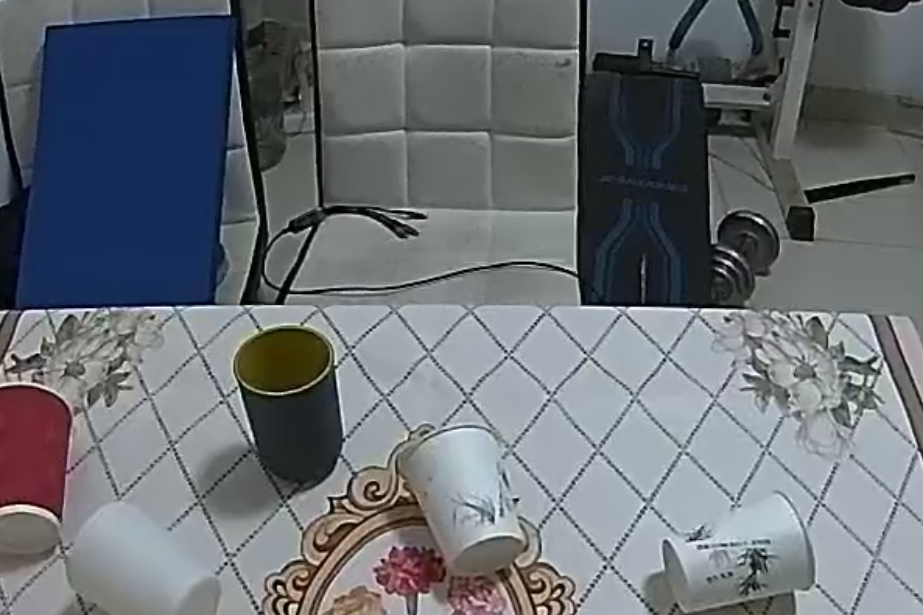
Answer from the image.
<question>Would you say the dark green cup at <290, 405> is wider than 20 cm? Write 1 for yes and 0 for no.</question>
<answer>0</answer>
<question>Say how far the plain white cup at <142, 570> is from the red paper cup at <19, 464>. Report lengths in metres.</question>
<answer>The plain white cup at <142, 570> and the red paper cup at <19, 464> are 0.151 m apart.</answer>
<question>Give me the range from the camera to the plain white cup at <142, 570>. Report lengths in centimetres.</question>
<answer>Seen from the camera, the plain white cup at <142, 570> lies at a depth of 60.7 cm.</answer>
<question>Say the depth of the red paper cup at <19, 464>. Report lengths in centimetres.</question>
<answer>The red paper cup at <19, 464> has a depth from the camera of 65.6 cm.</answer>
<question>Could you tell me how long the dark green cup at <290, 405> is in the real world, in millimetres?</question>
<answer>Judging from the image, the dark green cup at <290, 405> is about 127 mm long.</answer>
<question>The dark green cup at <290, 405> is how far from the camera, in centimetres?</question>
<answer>The dark green cup at <290, 405> sits 67.1 cm from the camera.</answer>
